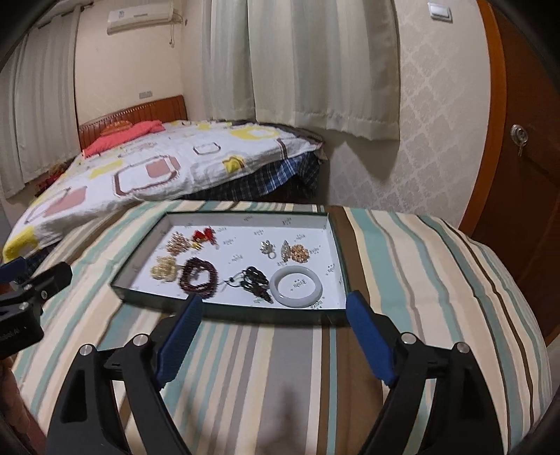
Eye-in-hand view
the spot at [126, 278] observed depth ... 28 cm.
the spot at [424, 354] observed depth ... 6 cm.
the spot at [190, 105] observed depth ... 208 cm.
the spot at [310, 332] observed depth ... 23 cm.
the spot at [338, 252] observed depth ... 31 cm.
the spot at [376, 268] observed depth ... 31 cm.
